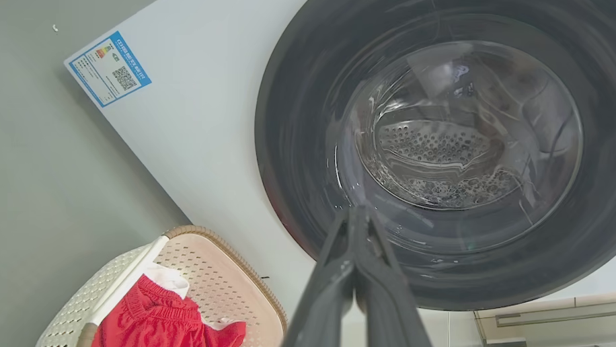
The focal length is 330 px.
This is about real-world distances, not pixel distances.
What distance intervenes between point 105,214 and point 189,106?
21.2cm

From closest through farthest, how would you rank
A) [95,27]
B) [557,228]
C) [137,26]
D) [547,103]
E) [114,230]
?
1. [547,103]
2. [557,228]
3. [137,26]
4. [114,230]
5. [95,27]

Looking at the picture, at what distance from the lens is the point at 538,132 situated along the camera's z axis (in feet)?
1.168

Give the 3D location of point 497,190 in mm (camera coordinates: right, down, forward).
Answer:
(263, 22, 420)

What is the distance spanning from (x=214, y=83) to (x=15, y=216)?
0.286 metres

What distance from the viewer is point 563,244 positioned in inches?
14.87

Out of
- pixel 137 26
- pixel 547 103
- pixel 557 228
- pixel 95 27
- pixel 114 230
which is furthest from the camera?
pixel 95 27

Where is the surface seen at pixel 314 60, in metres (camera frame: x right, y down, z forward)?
(0.009, -0.122, 0.366)

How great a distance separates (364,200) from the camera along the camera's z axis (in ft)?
1.541

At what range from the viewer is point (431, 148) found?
0.433 metres

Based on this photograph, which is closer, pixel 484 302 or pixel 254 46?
pixel 254 46

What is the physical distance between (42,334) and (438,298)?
1.703 feet

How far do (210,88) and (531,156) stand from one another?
1.365ft

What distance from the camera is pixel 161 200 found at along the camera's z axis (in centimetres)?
60.1

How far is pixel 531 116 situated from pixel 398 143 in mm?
165

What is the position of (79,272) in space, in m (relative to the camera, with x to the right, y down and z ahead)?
(-0.304, 0.133, 0.456)

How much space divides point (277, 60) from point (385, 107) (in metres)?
0.144

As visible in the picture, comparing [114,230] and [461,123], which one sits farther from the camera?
[114,230]

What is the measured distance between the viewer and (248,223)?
0.547 metres

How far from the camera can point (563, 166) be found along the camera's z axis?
35.2 cm

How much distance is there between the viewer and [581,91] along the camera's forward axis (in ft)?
0.989

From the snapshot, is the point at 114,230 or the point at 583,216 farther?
the point at 114,230

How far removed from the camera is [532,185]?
38.8cm
